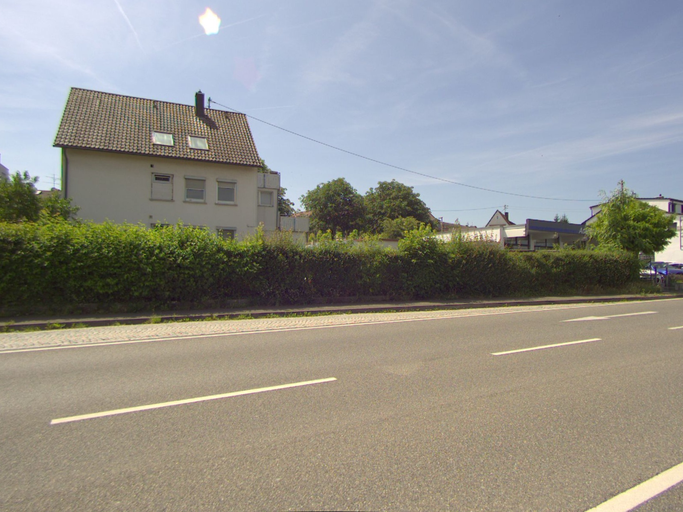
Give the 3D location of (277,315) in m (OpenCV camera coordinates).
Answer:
(-1.75, 1.56, 11.35)

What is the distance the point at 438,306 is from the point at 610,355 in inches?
283

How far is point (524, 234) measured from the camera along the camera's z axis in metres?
35.0

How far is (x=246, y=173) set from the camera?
1043 inches

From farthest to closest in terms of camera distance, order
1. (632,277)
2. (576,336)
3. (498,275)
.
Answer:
(632,277)
(498,275)
(576,336)

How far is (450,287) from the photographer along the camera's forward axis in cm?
1620

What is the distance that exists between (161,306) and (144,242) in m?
1.79

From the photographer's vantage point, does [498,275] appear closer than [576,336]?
No

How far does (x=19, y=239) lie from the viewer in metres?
10.6

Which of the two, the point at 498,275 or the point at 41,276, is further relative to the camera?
the point at 498,275

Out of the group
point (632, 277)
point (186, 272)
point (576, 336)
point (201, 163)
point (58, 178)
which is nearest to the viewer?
point (576, 336)

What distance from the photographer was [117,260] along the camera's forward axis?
1126cm

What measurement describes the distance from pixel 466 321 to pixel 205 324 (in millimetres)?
6138

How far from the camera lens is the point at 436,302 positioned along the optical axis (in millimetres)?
14044

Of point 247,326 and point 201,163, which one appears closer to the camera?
point 247,326

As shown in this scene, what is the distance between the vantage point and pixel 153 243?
1177cm

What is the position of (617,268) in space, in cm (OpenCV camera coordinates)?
(1264, 54, 1957)

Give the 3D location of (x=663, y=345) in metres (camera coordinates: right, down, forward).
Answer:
(5.69, 1.52, 7.57)

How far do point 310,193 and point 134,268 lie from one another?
41285 mm

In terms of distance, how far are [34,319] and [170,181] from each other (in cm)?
1615

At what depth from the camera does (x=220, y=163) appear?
2583 centimetres

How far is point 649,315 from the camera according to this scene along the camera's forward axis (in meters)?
11.7

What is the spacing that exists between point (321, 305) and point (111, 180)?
670 inches
